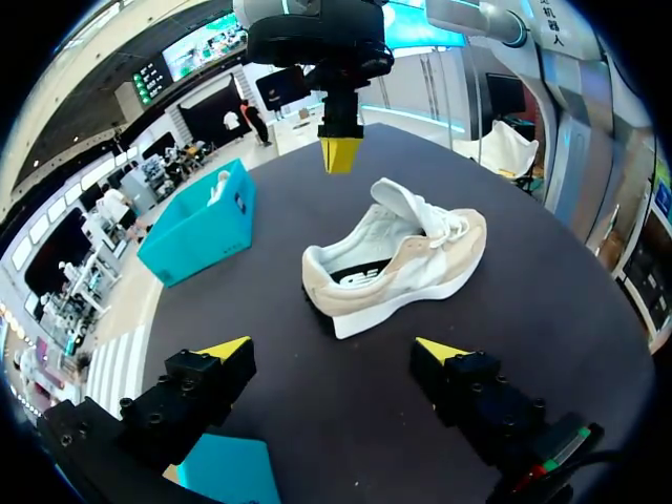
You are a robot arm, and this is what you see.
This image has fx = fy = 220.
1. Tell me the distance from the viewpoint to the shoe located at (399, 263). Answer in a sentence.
From the lens, the shoe located at (399, 263) is about 0.226 m away.
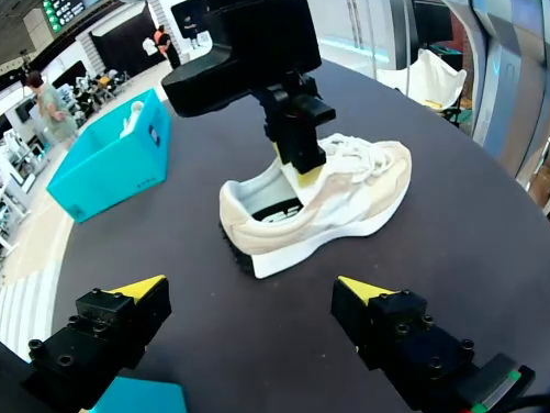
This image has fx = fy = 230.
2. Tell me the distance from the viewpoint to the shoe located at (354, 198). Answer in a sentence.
From the lens, the shoe located at (354, 198) is about 0.256 m away.
